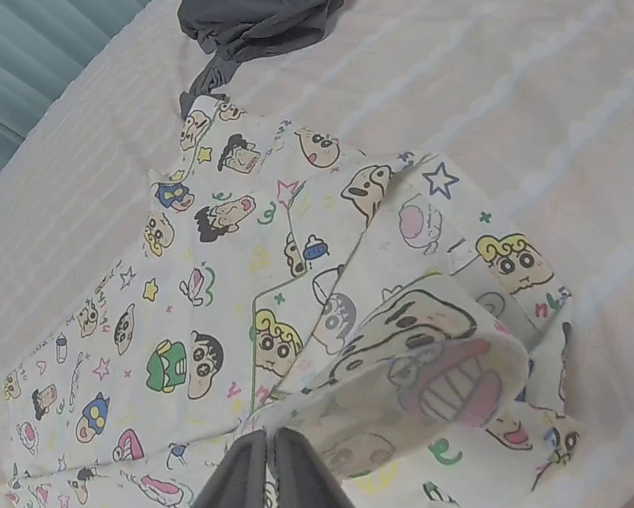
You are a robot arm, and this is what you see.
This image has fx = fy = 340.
closest to cam between the point at (433, 238) and the point at (69, 63)?
The point at (433, 238).

closest to cam between the point at (115, 271) and the point at (547, 302)?
The point at (547, 302).

closest to cam between the point at (26, 378) and the point at (557, 109)?
The point at (557, 109).

Quick one: depth of the point at (359, 180)? [cm] Roughly is fine.
Around 24 centimeters.

The point at (26, 378) to the point at (359, 180), how far? [cm] Roughly is fine.
Around 50 centimeters.

